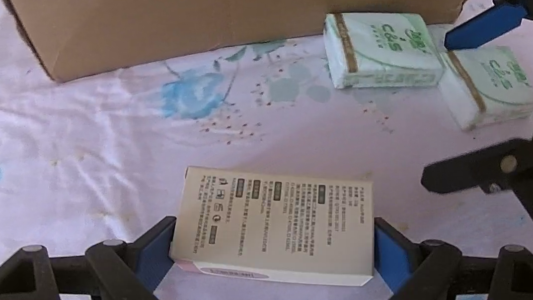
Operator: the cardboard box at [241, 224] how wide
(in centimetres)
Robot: 4.1 centimetres.
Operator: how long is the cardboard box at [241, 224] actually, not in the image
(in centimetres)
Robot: 7.6 centimetres.
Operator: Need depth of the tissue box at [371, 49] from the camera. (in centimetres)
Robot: 19.9 centimetres.
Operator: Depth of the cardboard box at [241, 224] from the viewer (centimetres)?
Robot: 13.7 centimetres.
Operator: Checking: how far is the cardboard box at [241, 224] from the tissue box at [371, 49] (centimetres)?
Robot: 12.3 centimetres.
